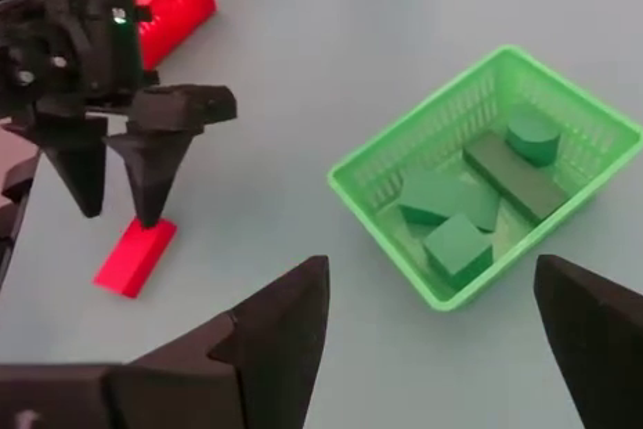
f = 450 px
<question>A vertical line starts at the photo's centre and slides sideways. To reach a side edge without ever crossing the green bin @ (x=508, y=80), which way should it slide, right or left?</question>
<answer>Left.</answer>
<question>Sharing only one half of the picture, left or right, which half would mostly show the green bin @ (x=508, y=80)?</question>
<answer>Right.</answer>
